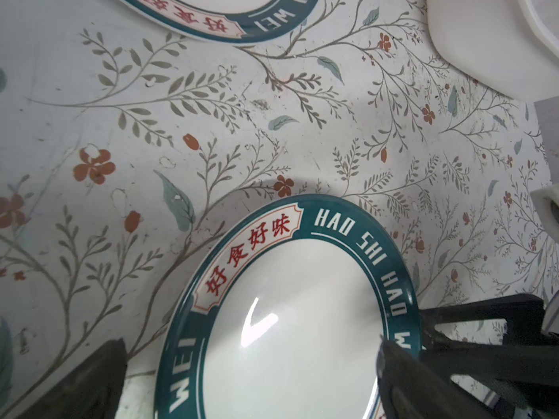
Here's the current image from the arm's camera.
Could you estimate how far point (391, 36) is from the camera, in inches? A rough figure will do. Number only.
10
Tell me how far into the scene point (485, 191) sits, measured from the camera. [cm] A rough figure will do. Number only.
32
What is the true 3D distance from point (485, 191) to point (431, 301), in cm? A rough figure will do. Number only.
15
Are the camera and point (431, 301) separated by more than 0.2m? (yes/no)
Yes
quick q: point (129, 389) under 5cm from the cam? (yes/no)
No
